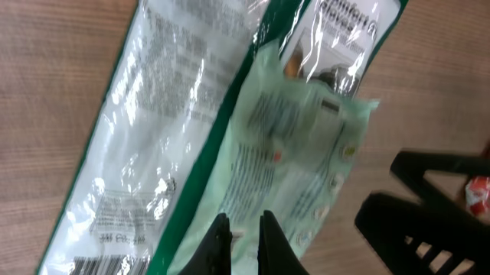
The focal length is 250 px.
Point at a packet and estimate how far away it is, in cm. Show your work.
Pixel: (184, 52)
Endpoints: (99, 115), (197, 155)
Span in pixels = √((197 − 99)² + (155 − 115)²) = 106 px
Physical span ≈ 5.2 cm
Distance = focal length × physical span / span in pixels = 250 × 5.2 / 106 = 12.3 cm
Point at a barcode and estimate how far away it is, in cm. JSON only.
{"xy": [112, 264], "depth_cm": 14.3}
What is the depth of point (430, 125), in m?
0.20
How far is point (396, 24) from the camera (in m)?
0.16
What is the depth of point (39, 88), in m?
0.11
